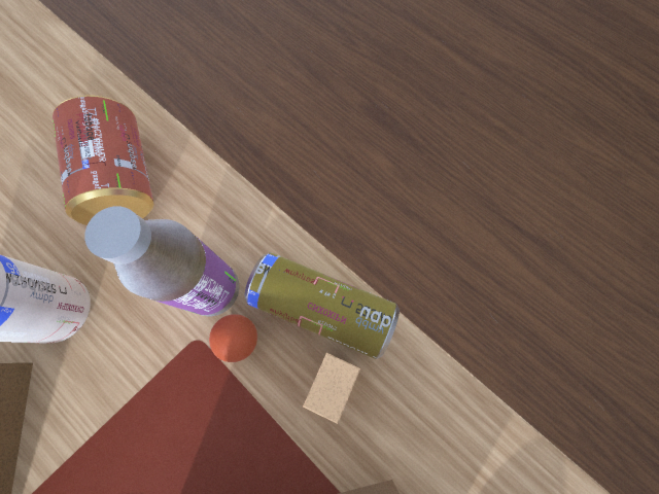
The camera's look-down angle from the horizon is 74°.
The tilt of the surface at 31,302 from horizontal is 90°.
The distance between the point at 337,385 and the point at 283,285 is 10 cm.
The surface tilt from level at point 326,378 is 0°.
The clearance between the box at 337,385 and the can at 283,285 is 1 cm.
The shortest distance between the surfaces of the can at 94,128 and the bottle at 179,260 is 7 cm.
